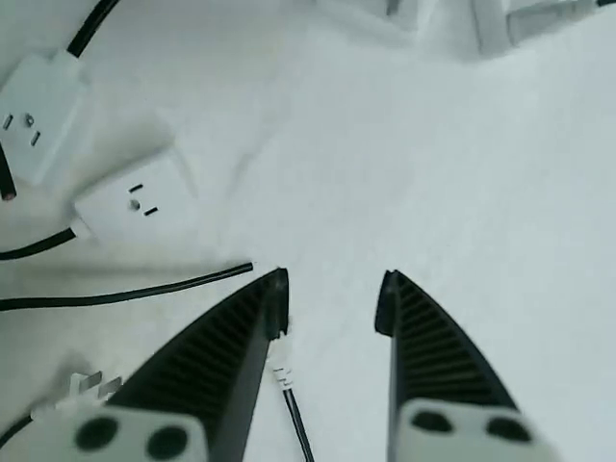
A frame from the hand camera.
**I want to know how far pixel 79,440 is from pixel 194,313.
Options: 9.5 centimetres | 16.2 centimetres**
16.2 centimetres

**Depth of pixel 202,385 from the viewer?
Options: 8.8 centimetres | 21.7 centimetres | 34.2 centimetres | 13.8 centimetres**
8.8 centimetres

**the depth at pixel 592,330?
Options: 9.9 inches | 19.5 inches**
9.9 inches

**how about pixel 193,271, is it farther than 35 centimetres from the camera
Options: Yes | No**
No

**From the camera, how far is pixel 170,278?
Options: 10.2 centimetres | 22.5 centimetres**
22.5 centimetres

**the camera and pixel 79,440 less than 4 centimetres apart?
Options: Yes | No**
No

